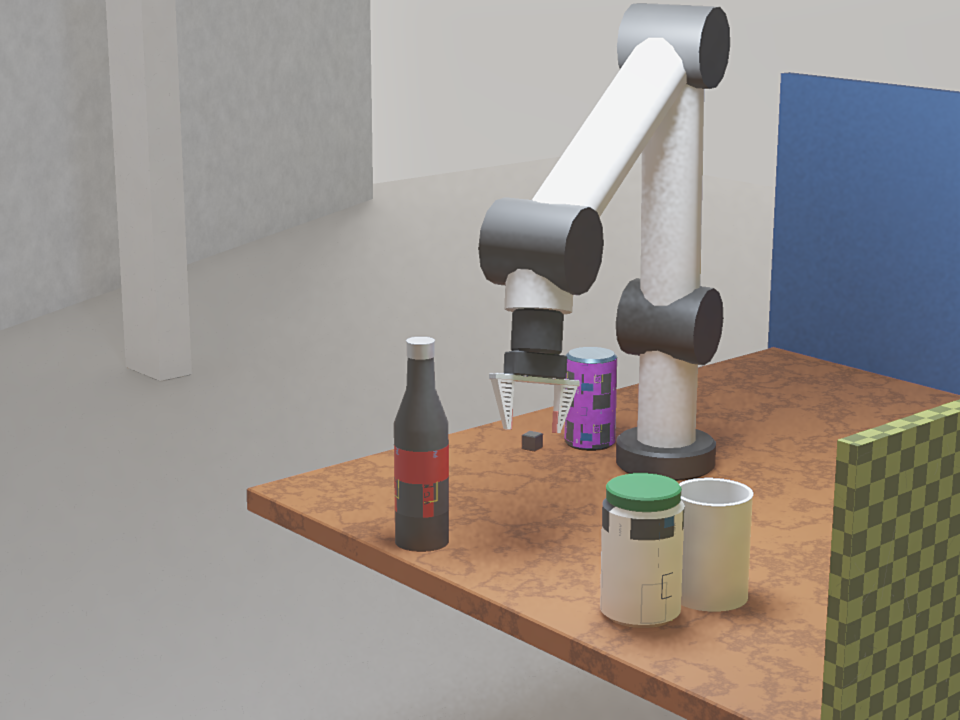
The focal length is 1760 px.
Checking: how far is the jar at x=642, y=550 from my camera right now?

Approximately 1.7 m.

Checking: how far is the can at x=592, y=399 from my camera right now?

Approximately 2.2 m.

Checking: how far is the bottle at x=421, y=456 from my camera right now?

Approximately 1.9 m.

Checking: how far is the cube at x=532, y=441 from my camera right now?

Approximately 2.2 m.

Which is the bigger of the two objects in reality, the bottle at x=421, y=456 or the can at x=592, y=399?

The bottle.

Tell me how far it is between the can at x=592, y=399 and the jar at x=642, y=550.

Approximately 0.5 m.

